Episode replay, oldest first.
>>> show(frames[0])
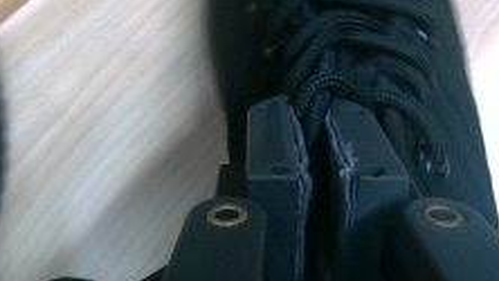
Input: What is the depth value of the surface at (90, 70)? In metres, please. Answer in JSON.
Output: {"estimate_m": 0.221}
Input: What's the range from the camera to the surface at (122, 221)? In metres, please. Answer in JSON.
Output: {"estimate_m": 0.205}
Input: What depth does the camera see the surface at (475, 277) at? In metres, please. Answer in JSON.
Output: {"estimate_m": 0.060}
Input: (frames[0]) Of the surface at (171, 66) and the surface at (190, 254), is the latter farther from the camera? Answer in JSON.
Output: {"estimate": false}
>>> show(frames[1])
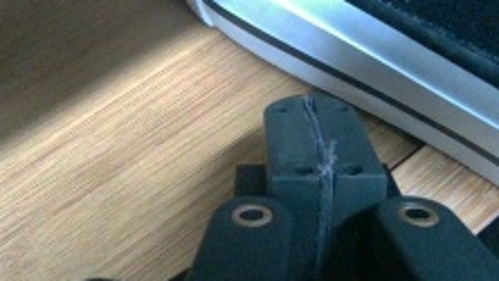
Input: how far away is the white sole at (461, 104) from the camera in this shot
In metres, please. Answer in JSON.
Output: {"estimate_m": 0.100}
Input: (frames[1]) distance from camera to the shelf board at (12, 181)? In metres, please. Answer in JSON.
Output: {"estimate_m": 0.124}
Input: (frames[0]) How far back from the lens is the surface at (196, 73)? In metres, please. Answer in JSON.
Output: {"estimate_m": 0.219}
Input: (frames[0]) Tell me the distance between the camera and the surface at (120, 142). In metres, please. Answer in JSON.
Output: {"estimate_m": 0.213}
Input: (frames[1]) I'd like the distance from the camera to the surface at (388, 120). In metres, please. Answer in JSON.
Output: {"estimate_m": 0.118}
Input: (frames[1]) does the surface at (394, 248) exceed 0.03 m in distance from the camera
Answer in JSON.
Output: {"estimate": true}
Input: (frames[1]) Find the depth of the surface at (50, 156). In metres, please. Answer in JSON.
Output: {"estimate_m": 0.125}
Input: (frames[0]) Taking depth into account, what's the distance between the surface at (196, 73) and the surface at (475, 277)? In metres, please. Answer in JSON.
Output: {"estimate_m": 0.173}
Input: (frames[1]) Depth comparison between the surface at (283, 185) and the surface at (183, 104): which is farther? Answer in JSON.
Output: {"estimate": "surface at (183, 104)"}
